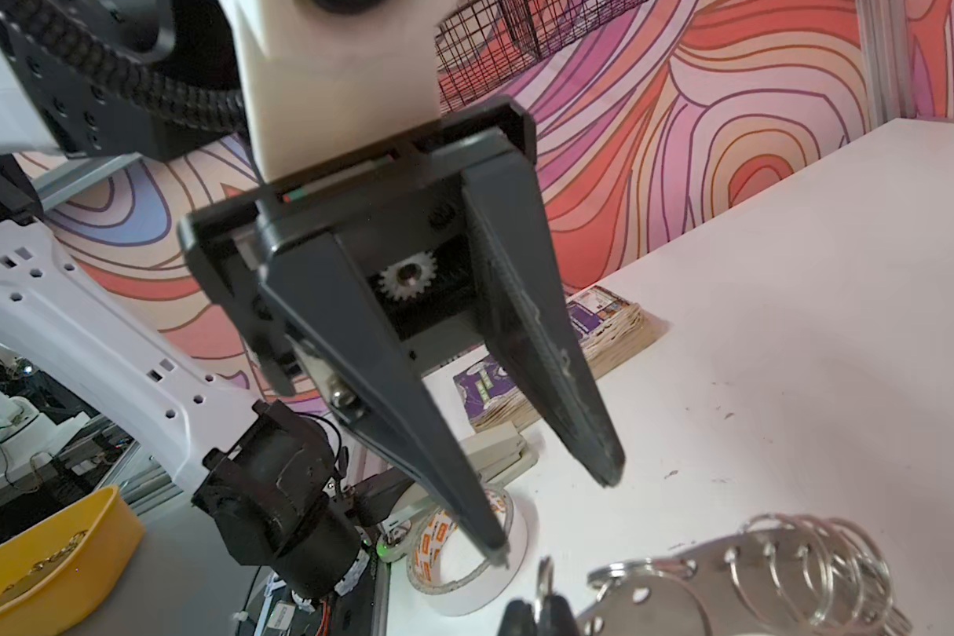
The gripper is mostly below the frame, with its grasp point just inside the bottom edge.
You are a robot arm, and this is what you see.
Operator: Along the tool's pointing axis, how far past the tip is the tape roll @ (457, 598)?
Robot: 183 millimeters
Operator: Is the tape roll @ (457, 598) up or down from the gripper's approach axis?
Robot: Down
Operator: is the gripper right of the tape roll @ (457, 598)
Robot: Yes
